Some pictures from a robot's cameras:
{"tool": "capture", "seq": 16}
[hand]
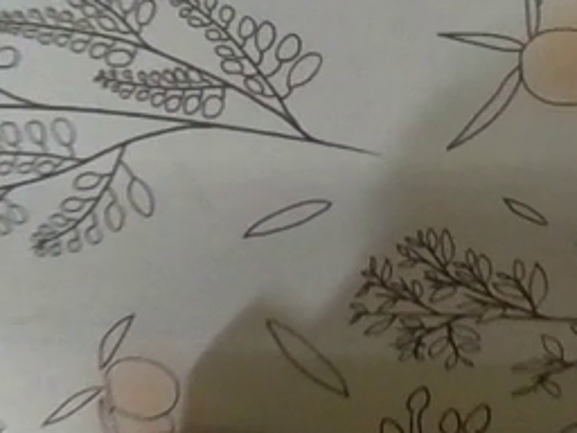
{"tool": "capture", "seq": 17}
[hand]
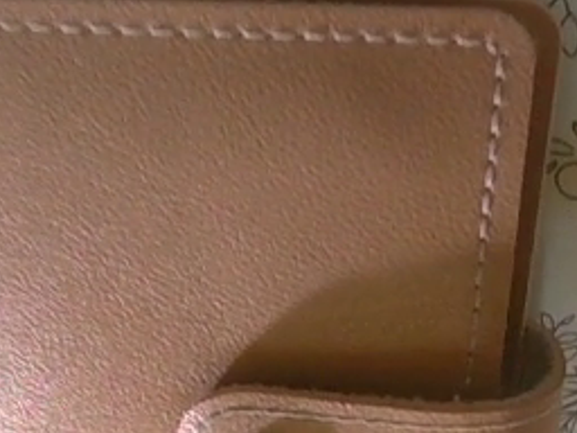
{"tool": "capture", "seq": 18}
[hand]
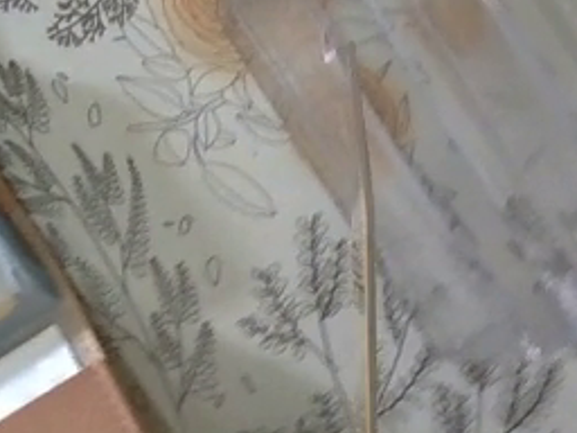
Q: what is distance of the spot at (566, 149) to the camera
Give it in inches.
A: 8.4 inches
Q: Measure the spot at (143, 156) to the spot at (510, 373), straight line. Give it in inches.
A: 4.2 inches
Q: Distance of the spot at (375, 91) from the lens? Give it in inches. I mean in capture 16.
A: 4.0 inches
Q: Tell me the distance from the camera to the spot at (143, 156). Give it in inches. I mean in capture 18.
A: 8.6 inches
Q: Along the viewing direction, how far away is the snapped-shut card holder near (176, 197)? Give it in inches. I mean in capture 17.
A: 3.7 inches
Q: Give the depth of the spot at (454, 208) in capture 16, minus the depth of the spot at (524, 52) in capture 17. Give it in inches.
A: 0.8 inches
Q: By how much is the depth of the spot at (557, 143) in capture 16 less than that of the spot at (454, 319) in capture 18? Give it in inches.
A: 4.6 inches
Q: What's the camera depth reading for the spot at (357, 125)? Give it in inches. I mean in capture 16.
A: 4.0 inches
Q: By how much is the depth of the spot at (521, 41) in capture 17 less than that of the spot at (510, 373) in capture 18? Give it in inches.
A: 5.3 inches
